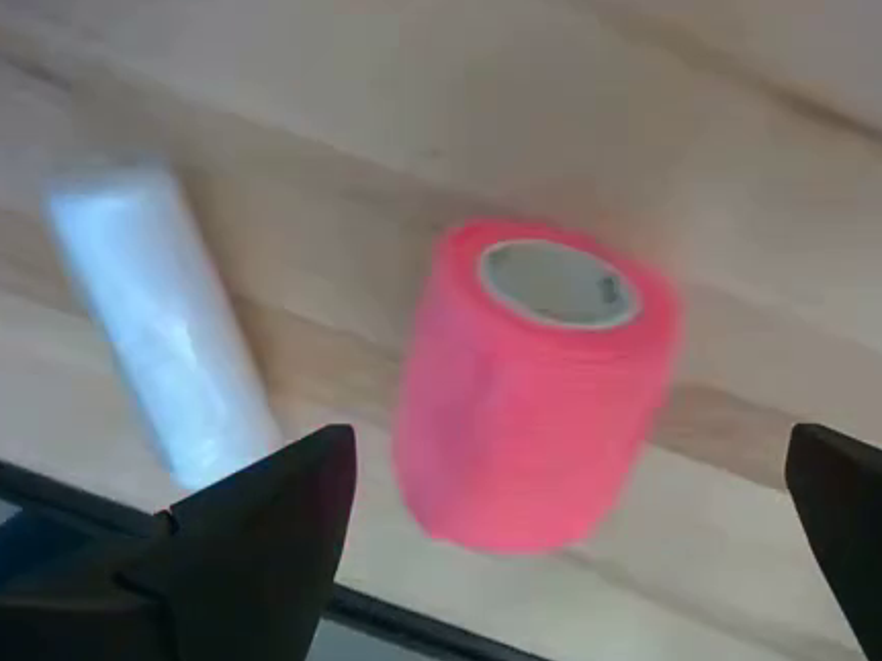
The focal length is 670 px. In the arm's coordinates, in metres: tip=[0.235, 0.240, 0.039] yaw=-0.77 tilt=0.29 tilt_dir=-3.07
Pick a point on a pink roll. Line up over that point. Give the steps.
Pink roll: at (531, 381)
Going straight down, the gripper lands at: (598, 439)
Gap right in the image ≈ -0.012 m
Gap up in the image ≈ 0.012 m
Image right, in the arm's axes = (cos(yaw), sin(yaw)) = (cos(-0.77), sin(-0.77)) = (0.718, -0.696)
Image up, in the arm's axes = (-sin(yaw), cos(yaw)) = (0.696, 0.718)
Move = gap right · image right + gap up · image up = -0.012 · (0.718, -0.696) + 0.012 · (0.696, 0.718) = (0.000, 0.017) m
Goal = tip + move = (0.235, 0.240) + (0.000, 0.017) = (0.235, 0.257) m
Length of the move = √(0.000² + 0.017²) = 0.017 m
Lined up before moving (within 0.02 m)? 0.017 < 0.02, so yes
